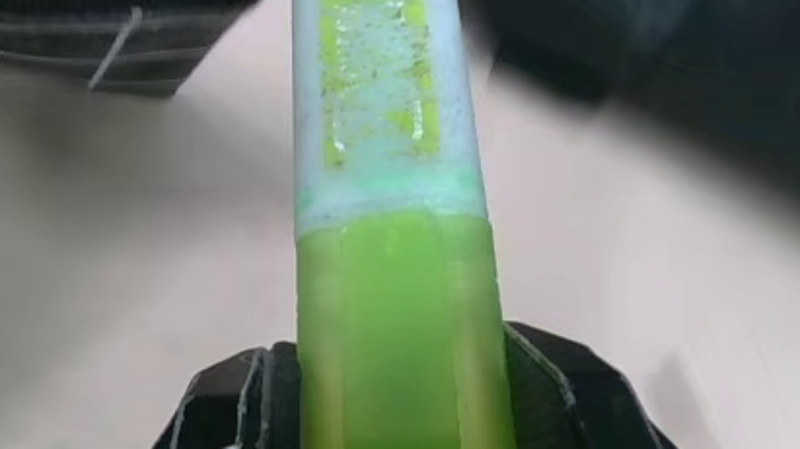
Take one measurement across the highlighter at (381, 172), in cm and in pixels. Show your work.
Actual span ≈ 2.4 cm
Edge pixels: (297, 177), (480, 167)
Span in pixels = √((480 − 297)² + (177 − 167)²) = 183 px
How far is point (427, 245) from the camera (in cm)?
9.2
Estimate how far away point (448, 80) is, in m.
0.104
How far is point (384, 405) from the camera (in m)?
0.084
